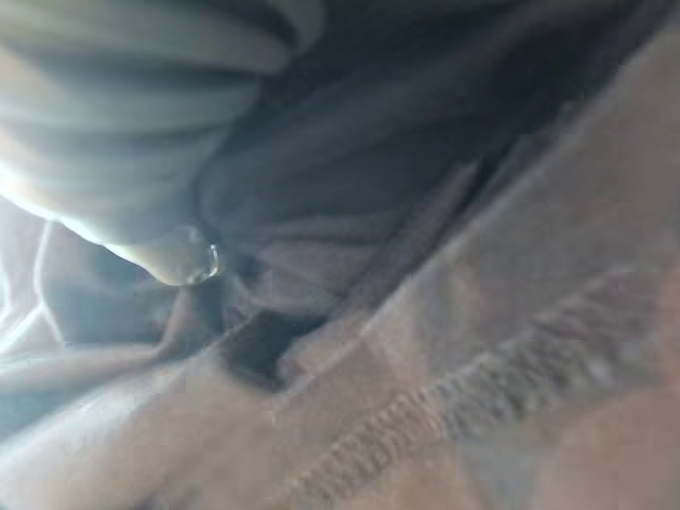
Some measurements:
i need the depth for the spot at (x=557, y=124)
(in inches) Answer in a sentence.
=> In camera coordinates, the spot at (x=557, y=124) has a depth of 3.0 inches.
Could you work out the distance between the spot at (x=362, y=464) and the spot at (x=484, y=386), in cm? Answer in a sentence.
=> The 3D distance between the spot at (x=362, y=464) and the spot at (x=484, y=386) comes to 2.9 centimeters.
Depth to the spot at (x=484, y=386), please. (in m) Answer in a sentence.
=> Relative to the camera, the spot at (x=484, y=386) sits at a depth of 0.064 meters.
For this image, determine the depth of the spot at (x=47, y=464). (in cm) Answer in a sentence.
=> The depth of the spot at (x=47, y=464) is 7.1 centimeters.
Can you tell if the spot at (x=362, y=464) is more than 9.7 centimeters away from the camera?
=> No
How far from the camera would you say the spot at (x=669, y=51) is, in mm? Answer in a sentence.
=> The spot at (x=669, y=51) lies at roughly 70 millimeters from the camera.
